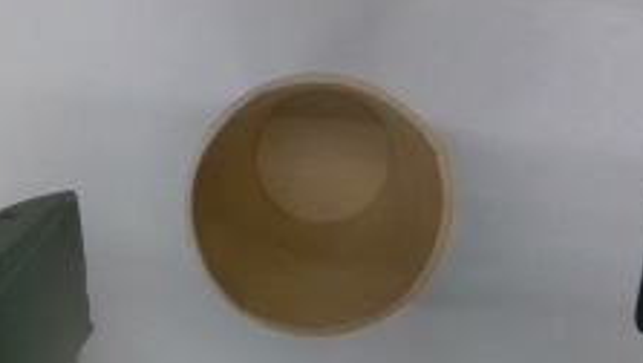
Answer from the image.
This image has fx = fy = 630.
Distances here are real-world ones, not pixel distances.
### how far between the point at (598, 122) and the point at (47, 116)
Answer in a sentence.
The Euclidean distance from the point at (598, 122) to the point at (47, 116) measures 21.4 cm.

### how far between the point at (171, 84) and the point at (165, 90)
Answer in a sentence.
The Euclidean distance from the point at (171, 84) to the point at (165, 90) measures 0.3 cm.

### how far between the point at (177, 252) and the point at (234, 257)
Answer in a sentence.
The Euclidean distance from the point at (177, 252) to the point at (234, 257) measures 7.0 cm.

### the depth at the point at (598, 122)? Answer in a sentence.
The point at (598, 122) lies at roughly 24.1 cm from the camera.

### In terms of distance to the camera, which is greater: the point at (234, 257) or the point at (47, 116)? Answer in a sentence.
Ranking the point at (234, 257) and the point at (47, 116) by depth, the farther comes out as the point at (47, 116).

